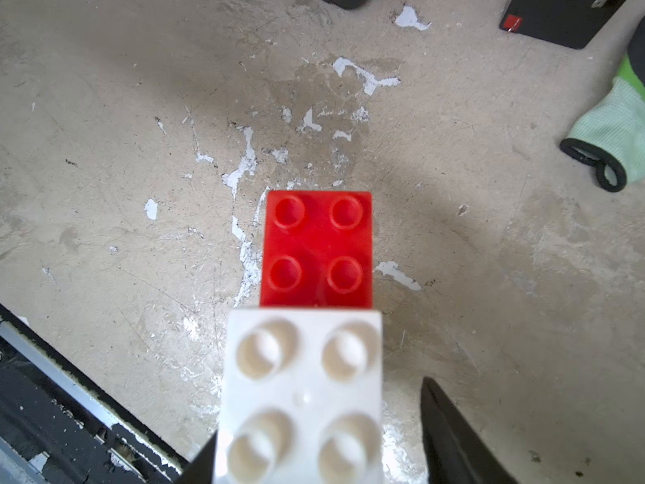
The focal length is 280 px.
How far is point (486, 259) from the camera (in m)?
0.206
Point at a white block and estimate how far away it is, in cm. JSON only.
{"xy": [301, 384], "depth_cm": 5.7}
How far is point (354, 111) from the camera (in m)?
0.235
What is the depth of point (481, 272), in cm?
20.5
